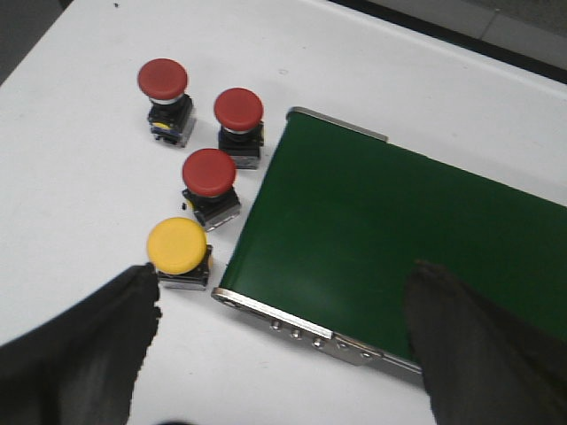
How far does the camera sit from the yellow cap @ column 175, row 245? 11.0 in
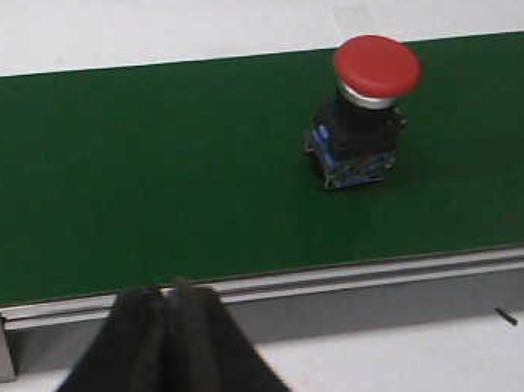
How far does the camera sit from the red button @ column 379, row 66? 12.9 in
